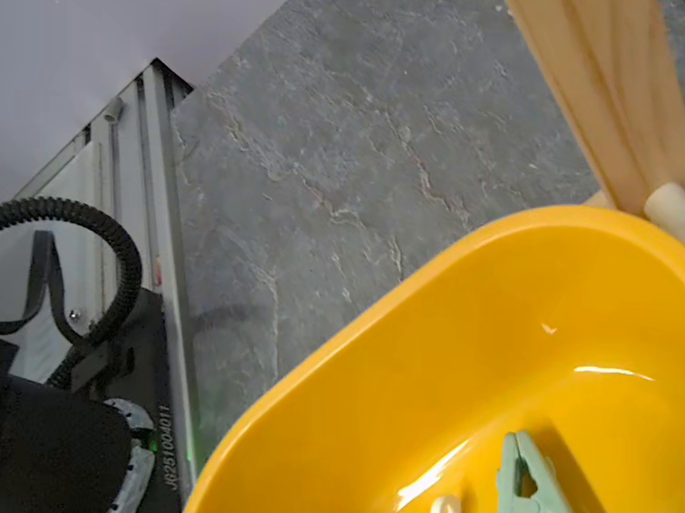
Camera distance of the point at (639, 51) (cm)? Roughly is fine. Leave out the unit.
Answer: 13
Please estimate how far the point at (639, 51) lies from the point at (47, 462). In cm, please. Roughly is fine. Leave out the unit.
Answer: 26
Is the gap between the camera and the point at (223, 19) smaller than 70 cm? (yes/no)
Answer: yes
